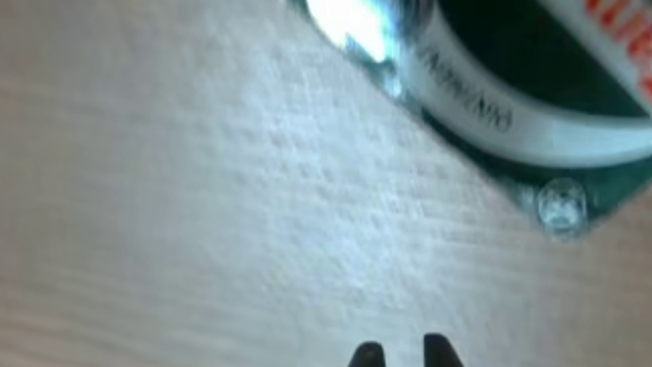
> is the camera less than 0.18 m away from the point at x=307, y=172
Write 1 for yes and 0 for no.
1
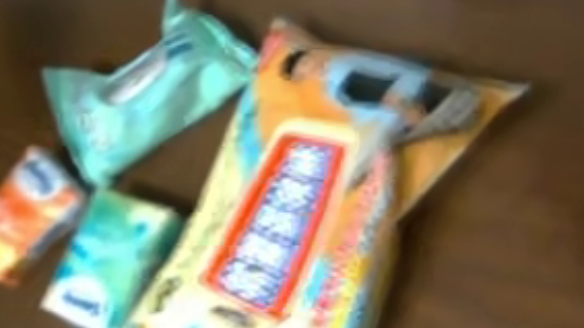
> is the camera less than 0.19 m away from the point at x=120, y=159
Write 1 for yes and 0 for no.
0
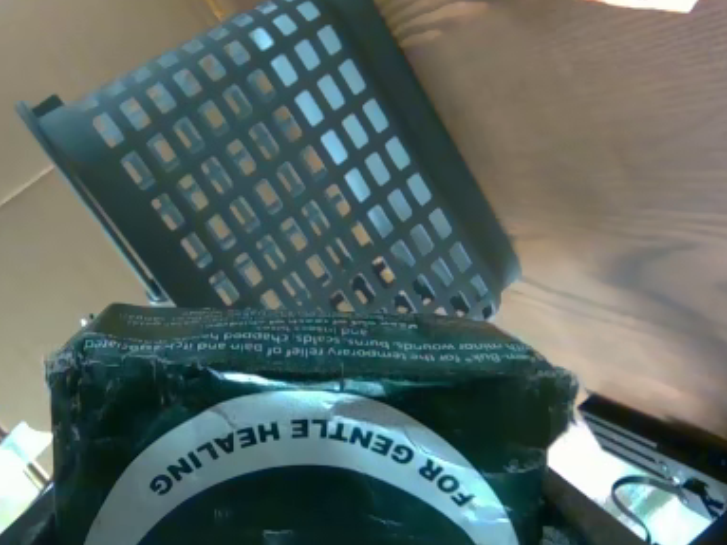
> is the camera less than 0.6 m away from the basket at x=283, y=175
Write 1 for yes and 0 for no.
1
